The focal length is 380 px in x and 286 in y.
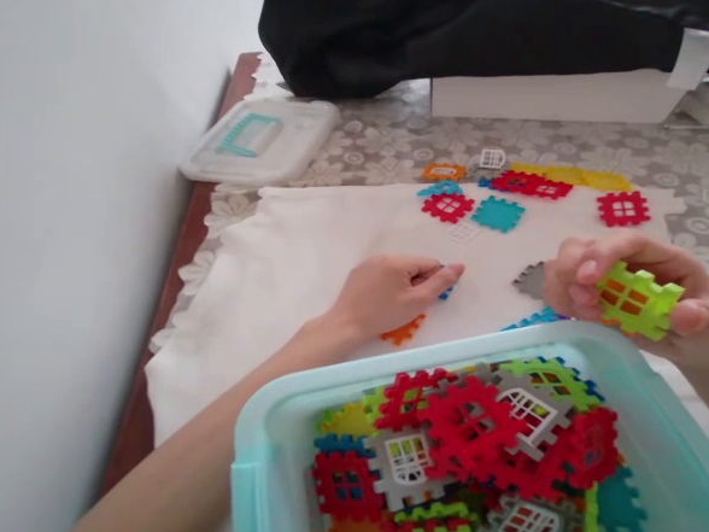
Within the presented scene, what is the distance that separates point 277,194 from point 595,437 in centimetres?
43.1

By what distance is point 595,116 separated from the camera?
531 mm

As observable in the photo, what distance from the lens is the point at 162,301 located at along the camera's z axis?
44.7cm

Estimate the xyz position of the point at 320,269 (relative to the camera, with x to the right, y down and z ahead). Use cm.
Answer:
(-3.5, 0.5, 41.8)

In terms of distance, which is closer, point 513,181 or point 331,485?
point 331,485

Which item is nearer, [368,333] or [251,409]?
[251,409]

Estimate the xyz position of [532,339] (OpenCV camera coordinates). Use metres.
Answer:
(0.109, 0.060, 0.224)

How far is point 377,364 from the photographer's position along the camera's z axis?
228mm

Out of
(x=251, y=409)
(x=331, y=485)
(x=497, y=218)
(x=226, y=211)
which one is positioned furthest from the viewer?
(x=226, y=211)

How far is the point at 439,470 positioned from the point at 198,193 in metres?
0.512

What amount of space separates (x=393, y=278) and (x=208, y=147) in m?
0.434

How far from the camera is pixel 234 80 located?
741mm

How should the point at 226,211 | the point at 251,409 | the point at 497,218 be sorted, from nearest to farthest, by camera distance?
1. the point at 251,409
2. the point at 497,218
3. the point at 226,211

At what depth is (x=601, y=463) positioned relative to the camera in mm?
221

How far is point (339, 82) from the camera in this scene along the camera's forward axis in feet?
1.860

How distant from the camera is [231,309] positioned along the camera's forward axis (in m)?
0.401

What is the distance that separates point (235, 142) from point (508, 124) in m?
0.413

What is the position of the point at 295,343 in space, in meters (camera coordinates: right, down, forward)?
(-0.048, 0.086, 0.331)

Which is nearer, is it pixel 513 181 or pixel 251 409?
pixel 251 409

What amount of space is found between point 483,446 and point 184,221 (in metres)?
0.470

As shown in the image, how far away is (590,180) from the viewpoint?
44.7 cm

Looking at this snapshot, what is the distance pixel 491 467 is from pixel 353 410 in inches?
4.52

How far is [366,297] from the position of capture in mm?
330
